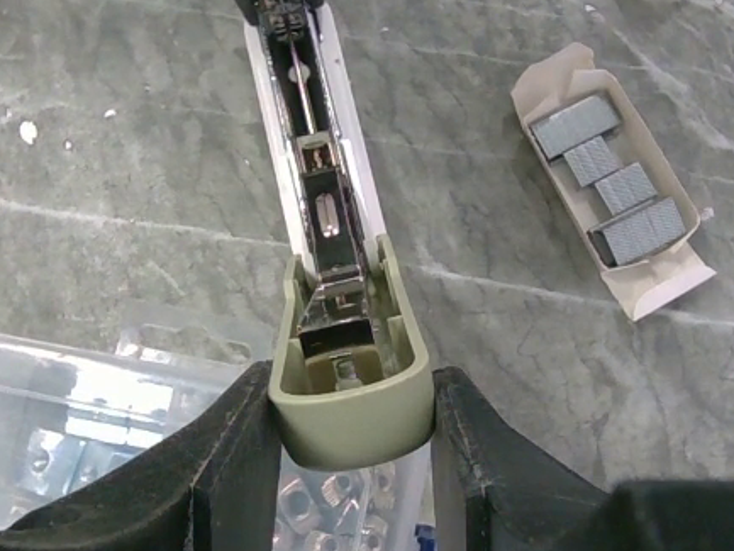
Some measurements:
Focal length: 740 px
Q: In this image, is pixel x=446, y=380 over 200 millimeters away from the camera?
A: no
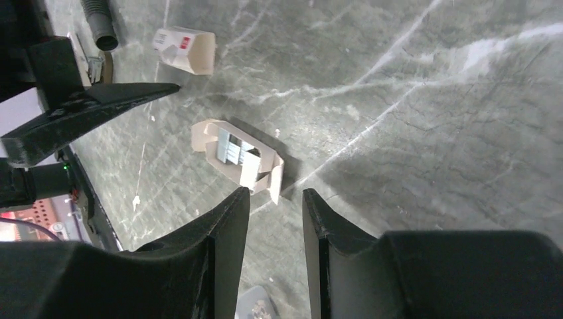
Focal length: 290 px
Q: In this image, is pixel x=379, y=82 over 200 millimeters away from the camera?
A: no
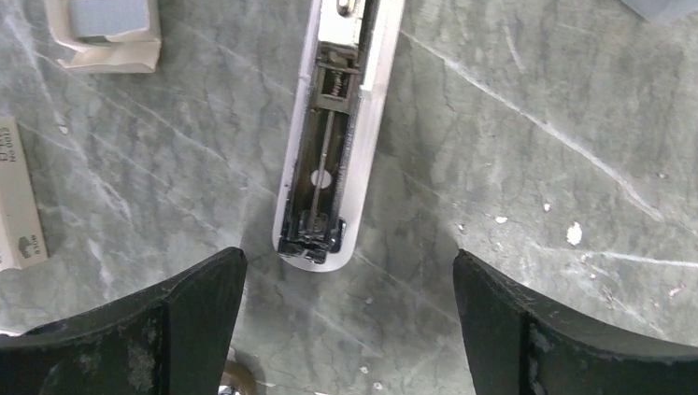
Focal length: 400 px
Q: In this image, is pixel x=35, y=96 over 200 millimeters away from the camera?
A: no
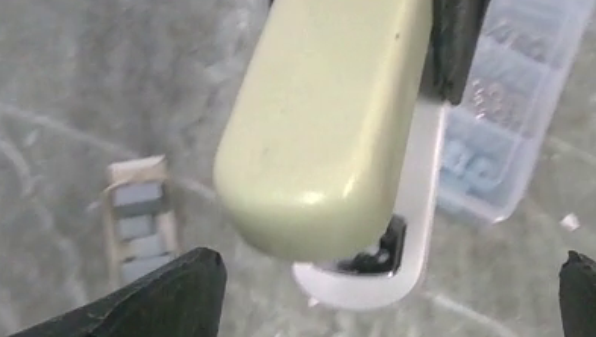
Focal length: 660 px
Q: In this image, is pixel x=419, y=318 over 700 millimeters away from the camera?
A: no
